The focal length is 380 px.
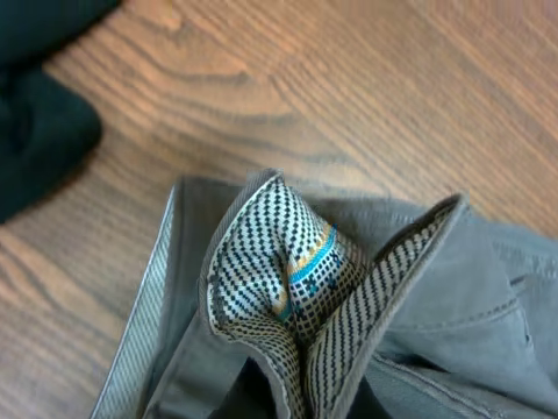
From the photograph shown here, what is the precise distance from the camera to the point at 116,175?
0.174 meters

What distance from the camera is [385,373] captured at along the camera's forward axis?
181 millimetres

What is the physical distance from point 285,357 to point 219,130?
0.128 metres

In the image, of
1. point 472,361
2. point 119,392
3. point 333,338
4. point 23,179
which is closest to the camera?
point 333,338

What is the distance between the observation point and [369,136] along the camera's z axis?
7.53 inches

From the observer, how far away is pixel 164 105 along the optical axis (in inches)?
7.02

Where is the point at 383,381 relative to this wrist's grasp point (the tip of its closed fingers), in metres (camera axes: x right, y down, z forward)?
(0.046, 0.050, 0.086)

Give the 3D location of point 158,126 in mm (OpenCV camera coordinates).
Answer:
(-55, -38, 177)

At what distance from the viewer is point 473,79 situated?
0.661 feet

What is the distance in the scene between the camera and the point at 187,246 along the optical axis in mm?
174

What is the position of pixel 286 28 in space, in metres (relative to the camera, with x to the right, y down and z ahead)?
(0.004, -0.090, 0.189)

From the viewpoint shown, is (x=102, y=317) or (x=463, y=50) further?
(x=463, y=50)

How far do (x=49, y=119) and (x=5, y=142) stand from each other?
0.019 metres

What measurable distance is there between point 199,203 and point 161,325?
0.056 metres

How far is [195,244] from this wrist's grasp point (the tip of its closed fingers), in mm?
92

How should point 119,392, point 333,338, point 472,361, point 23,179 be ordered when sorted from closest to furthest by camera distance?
1. point 333,338
2. point 23,179
3. point 119,392
4. point 472,361

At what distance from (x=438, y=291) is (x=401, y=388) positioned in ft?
0.168

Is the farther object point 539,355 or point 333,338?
point 539,355

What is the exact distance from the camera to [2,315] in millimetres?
164

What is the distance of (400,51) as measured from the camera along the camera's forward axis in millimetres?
197

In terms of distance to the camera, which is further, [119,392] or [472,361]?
[472,361]

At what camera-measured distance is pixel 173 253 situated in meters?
0.173

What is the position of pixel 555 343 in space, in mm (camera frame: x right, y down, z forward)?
(151, 74, 195)

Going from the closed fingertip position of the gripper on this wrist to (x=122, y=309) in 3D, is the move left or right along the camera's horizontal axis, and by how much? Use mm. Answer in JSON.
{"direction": "left", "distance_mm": 74}

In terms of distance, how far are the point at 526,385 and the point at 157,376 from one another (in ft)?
0.612

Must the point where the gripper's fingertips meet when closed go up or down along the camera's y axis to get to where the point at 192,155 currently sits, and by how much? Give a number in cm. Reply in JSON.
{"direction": "up", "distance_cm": 5.9}

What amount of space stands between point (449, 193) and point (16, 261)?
0.206m
